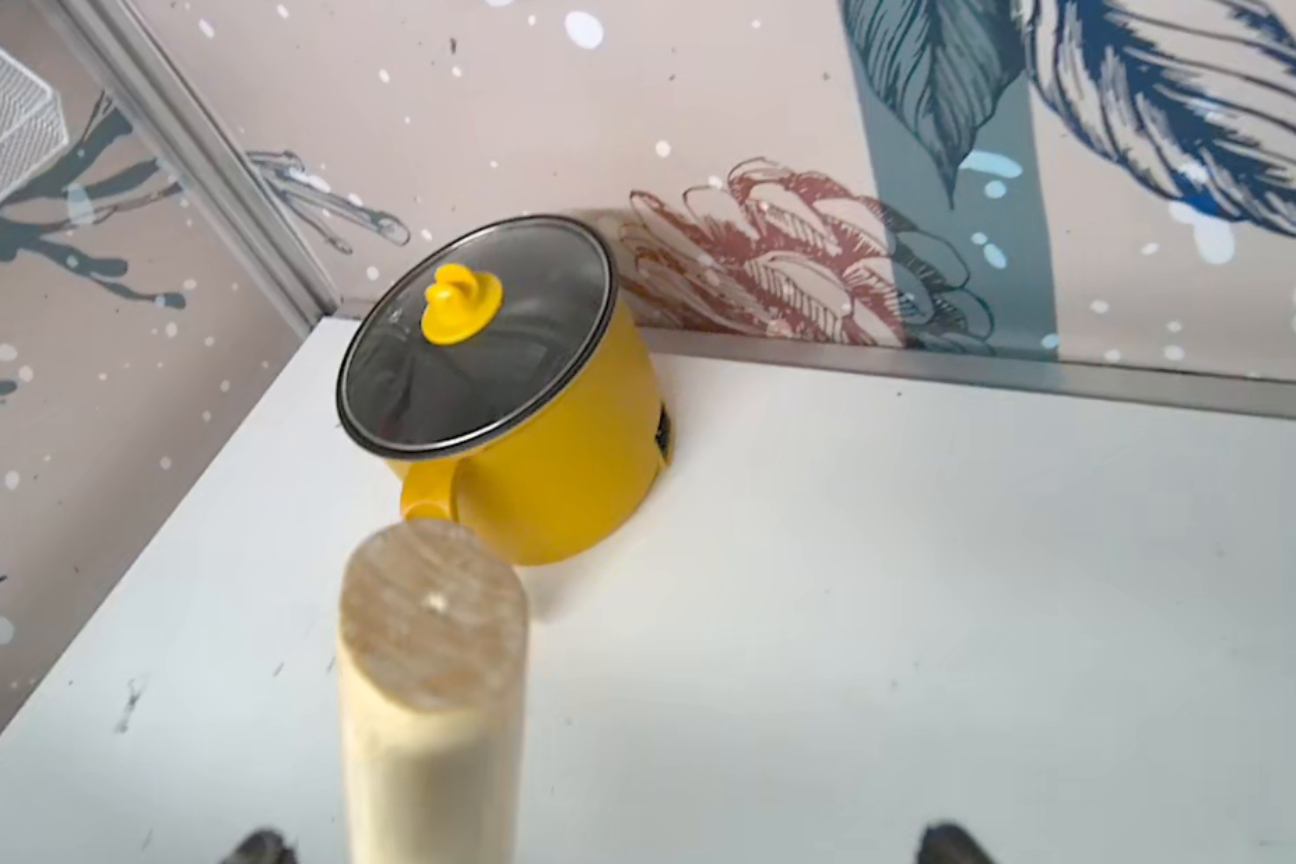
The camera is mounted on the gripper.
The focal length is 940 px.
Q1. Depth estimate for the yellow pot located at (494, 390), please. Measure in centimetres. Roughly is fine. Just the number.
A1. 48

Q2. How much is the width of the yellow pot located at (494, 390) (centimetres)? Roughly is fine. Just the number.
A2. 16

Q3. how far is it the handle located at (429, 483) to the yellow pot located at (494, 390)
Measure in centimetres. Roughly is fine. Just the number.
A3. 5

